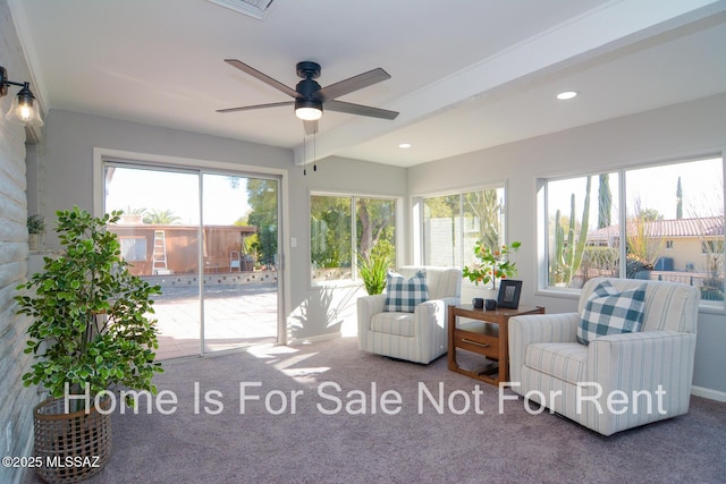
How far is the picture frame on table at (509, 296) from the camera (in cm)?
371.7
